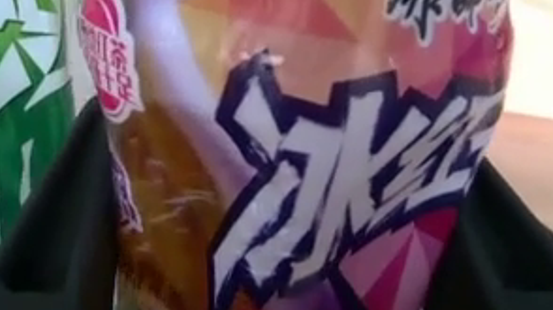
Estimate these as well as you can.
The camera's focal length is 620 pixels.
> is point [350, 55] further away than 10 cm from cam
Nope
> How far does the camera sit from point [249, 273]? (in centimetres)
8.4 cm.
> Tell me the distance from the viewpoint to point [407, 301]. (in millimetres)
Approximately 93 mm.
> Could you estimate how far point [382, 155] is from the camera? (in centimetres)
The depth is 7.6 cm.
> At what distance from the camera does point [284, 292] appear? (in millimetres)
The camera is 85 mm from point [284, 292].
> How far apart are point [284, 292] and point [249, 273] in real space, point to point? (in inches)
They're about 0.2 in apart.
